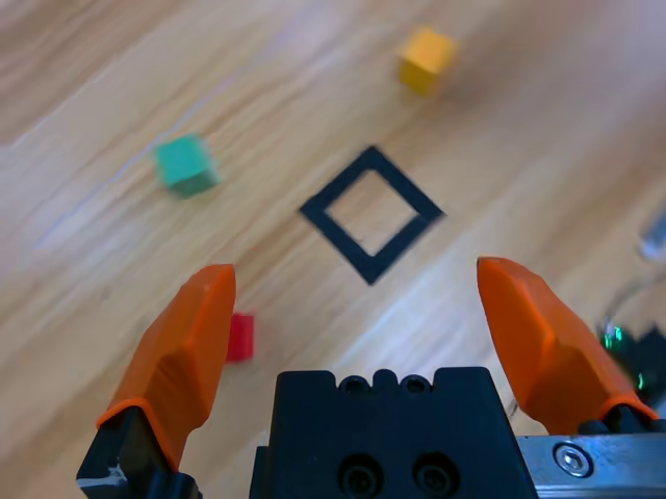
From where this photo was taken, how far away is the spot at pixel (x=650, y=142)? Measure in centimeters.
40.5cm
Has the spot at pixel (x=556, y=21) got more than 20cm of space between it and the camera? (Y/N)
Y
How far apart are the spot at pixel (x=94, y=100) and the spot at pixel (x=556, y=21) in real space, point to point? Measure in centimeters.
49.7cm
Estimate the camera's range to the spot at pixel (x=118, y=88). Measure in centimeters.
42.8cm
